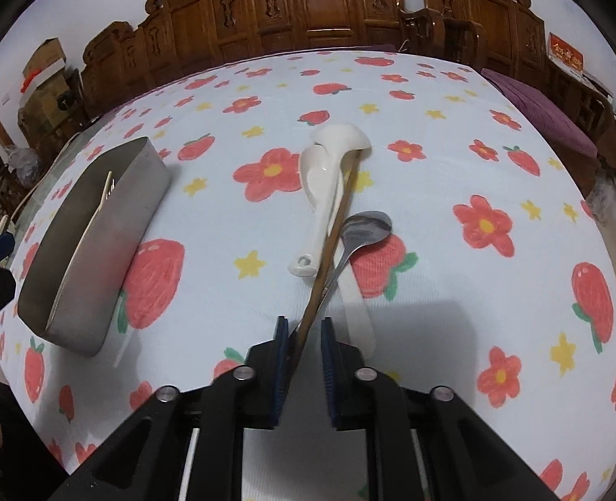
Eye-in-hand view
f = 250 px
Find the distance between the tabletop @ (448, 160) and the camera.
20 cm
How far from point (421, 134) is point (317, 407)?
26 cm
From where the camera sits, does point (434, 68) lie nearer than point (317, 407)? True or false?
false
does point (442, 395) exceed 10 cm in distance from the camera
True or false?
false
